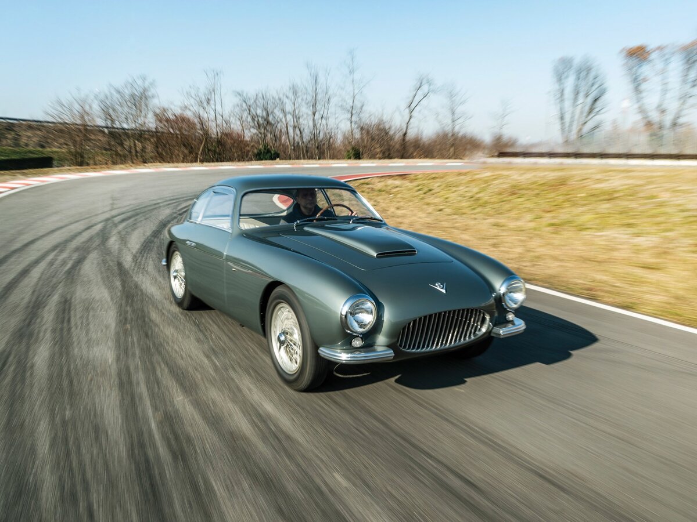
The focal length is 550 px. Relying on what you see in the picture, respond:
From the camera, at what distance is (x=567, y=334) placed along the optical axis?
16.2ft

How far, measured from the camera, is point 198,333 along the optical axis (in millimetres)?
4891

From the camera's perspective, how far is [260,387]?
12.5ft

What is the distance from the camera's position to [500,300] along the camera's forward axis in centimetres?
405

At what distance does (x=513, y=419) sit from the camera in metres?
3.34

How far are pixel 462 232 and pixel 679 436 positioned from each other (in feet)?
25.8

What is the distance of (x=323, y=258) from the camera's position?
3.96 m

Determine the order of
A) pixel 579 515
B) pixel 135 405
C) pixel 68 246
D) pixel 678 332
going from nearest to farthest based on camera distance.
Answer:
1. pixel 579 515
2. pixel 135 405
3. pixel 678 332
4. pixel 68 246

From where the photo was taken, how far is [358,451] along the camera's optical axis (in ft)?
9.75

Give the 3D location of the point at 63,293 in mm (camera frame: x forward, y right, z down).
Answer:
(6137, -3183, 366)

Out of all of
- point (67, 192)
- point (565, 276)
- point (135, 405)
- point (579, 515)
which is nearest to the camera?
point (579, 515)

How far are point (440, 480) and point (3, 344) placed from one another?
3812 mm

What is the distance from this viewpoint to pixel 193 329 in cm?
502

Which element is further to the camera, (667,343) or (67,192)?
(67,192)

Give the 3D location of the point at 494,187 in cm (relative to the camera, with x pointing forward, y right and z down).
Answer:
(1499, 398, -200)

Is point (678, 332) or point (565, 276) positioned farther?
point (565, 276)

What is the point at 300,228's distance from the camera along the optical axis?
15.6ft

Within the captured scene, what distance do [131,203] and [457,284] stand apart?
1307cm

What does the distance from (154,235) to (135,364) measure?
21.0 ft

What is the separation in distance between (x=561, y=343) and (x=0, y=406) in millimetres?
4204

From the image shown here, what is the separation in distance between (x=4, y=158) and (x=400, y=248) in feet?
111

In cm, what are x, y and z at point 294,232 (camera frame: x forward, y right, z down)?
(465, -45, -24)

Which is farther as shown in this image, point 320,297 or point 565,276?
point 565,276
